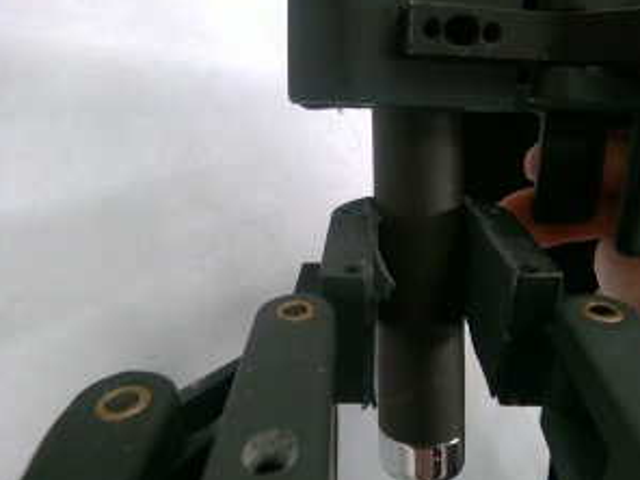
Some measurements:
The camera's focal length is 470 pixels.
The z-distance from the camera to the shiny metal cap at [420, 461] is 0.090 m.
Relative to the camera, the brown handle at [420, 299] sits at a depth of 0.090 m.
The photo places the spot at pixel [539, 463] at a depth of 0.265 m.
The distance of the shiny metal cap at [420, 461] from the brown handle at [420, 299] is about 0.031 m.
